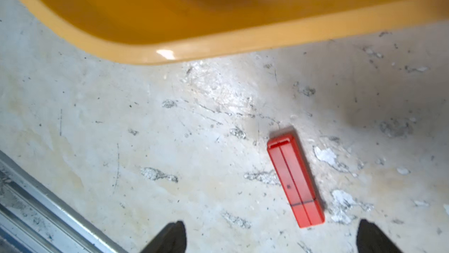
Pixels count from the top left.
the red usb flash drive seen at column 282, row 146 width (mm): 17
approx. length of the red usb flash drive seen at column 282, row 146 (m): 0.06
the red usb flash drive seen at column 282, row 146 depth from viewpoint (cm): 13
